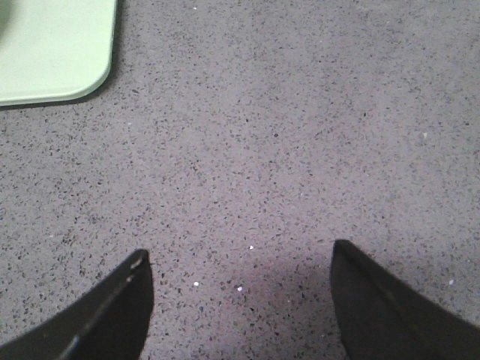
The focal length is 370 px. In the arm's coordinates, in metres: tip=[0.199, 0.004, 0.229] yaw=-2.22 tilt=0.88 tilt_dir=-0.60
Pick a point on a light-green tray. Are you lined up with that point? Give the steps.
Light-green tray: pixel (55, 41)
Spot straight below the gripper: (261, 325)
Error right in the picture ≈ -0.175 m
Error up in the picture ≈ 0.245 m
Picture right, in the arm's axes = (cos(yaw), sin(yaw)) = (cos(-2.22), sin(-2.22)) = (-0.605, -0.797)
Picture up, in the arm's axes = (-sin(yaw), cos(yaw)) = (0.797, -0.605)
Move = error right * picture right + error up * picture up = -0.175 * (-0.605, -0.797) + 0.245 * (0.797, -0.605) = (0.301, -0.009) m
Goal = tip + move = (0.199, 0.004) + (0.301, -0.009) = (0.500, -0.005) m
Distance to move = sqrt(0.301^2 + (-0.009)^2) = 0.301 m
Lined up (within 0.02 m)? 0.301 >= 0.02, so no
